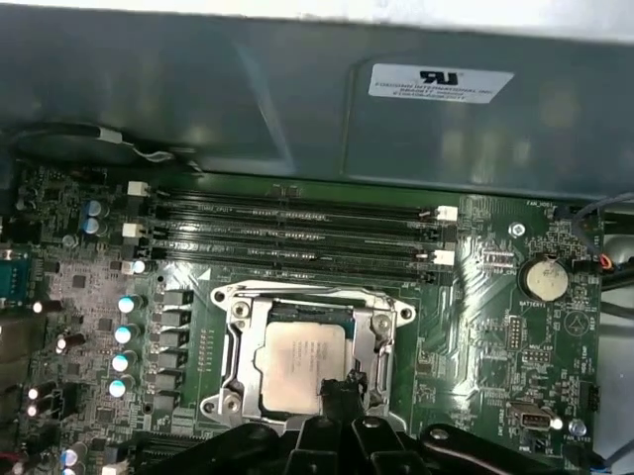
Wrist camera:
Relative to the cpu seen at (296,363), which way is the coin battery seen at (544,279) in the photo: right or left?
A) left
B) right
B)
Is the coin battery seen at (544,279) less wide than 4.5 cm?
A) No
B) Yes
B)
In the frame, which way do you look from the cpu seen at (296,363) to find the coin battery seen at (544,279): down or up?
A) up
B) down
A)
